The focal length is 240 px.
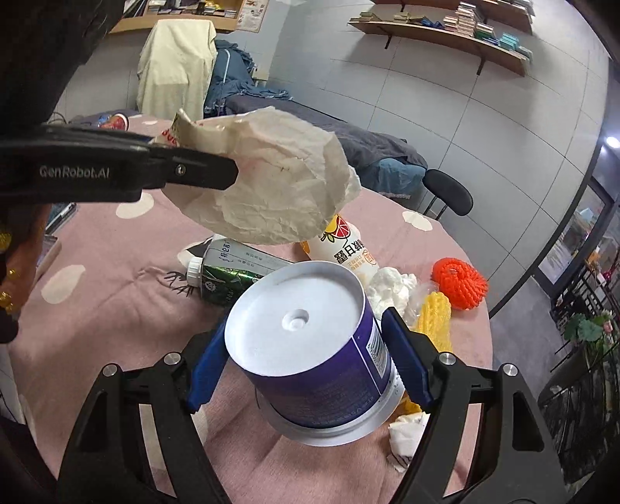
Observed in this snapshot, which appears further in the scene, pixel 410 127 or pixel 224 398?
pixel 410 127

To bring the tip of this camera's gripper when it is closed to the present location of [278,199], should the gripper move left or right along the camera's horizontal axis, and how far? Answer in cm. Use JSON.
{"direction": "left", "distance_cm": 2.1}

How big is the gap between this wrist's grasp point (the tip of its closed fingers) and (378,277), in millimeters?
103

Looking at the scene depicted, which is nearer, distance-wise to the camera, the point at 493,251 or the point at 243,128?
the point at 243,128

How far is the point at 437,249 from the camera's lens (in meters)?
0.364

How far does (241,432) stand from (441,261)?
0.285 metres

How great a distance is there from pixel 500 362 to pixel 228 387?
173.3 cm

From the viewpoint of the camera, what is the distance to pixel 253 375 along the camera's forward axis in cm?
8.1

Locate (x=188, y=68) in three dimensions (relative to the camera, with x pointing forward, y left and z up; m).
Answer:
(0.966, 0.736, 1.091)

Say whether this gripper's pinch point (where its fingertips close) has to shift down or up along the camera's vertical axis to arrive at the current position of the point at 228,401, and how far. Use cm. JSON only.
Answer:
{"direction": "down", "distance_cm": 7.0}

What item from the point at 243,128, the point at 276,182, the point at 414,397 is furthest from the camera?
the point at 276,182

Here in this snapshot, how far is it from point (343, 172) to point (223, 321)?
0.099 m

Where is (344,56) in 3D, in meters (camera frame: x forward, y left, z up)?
(1.405, -0.259, 1.540)

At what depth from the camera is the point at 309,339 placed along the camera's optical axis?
0.287 ft

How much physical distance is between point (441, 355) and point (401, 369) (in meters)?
0.019

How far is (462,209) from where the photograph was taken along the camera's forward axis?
93.3cm

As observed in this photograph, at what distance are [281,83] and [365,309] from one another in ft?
9.085

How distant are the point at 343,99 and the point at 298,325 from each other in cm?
189.1

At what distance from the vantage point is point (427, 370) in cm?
6.8

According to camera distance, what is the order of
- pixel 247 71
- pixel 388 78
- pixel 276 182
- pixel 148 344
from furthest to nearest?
pixel 247 71 → pixel 388 78 → pixel 148 344 → pixel 276 182

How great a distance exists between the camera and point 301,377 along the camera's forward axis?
7.6 cm

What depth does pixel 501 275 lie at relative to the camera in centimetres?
95.0

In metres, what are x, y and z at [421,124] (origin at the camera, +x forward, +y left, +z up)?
(1.140, -0.643, 0.740)

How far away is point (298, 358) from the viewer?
81 mm

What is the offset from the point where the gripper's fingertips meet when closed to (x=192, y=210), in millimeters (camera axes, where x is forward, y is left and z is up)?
(4, 75, 62)

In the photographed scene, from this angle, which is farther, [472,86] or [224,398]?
[472,86]

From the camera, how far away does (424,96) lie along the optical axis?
1060mm
